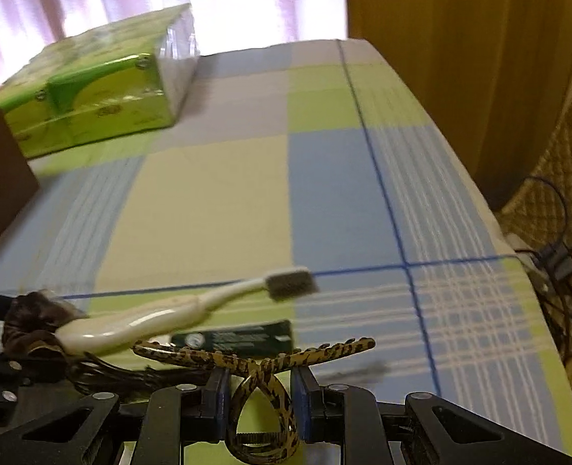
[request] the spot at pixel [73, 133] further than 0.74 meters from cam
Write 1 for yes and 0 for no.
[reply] 0
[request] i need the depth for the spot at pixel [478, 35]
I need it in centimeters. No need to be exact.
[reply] The depth is 56 centimeters.
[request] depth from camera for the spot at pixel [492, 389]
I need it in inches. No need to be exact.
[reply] Depth: 7 inches.
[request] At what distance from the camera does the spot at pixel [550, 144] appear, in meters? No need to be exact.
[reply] It's roughly 0.62 meters from the lens.
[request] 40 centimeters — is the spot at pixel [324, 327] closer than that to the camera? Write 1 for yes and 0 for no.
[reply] 1
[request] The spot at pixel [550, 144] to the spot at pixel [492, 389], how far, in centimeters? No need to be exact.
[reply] Looks like 66 centimeters.
